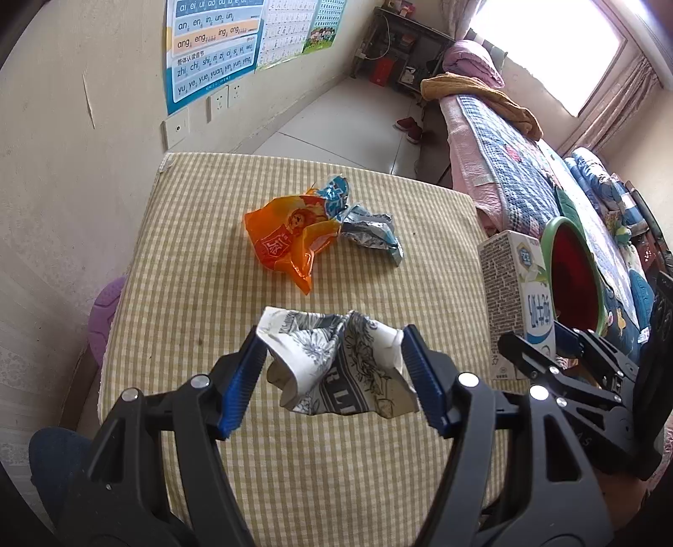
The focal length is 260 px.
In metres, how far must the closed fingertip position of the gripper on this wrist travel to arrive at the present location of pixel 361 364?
0.031

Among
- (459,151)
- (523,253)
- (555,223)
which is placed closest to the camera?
(523,253)

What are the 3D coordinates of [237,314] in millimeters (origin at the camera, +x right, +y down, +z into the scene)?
(-96, 50, 239)

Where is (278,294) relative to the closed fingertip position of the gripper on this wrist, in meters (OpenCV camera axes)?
(-0.058, -0.003, 0.130)

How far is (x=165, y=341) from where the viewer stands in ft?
0.664

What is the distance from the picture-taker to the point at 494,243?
0.171m

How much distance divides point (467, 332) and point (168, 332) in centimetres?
35.1

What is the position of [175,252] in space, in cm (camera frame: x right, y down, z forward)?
(-17.6, -1.3, 24.8)

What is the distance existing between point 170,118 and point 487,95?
4.672 ft

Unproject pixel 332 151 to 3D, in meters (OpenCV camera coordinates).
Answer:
(-0.012, -0.530, 1.140)

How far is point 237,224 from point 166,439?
9.72 inches

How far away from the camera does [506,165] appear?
53.4cm

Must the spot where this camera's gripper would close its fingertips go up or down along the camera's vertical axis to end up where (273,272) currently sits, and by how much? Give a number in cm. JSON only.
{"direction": "up", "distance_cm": 2.5}

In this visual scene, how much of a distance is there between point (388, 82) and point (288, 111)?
4.534 feet

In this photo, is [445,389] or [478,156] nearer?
[445,389]

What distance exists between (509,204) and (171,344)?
59.3 cm

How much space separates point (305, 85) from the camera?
3.739 feet

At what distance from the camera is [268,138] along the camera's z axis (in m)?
1.069

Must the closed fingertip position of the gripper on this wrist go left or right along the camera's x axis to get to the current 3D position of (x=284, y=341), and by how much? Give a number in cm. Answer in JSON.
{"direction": "left", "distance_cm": 1.8}

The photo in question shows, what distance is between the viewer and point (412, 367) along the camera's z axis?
0.092 meters

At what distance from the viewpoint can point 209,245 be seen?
0.860ft

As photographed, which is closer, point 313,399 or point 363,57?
point 313,399

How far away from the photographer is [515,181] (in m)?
0.497

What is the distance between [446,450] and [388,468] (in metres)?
0.076

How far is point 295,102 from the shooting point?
113.1 centimetres

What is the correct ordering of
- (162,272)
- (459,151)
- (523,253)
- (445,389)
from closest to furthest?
(445,389)
(523,253)
(162,272)
(459,151)

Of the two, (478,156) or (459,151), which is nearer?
(478,156)
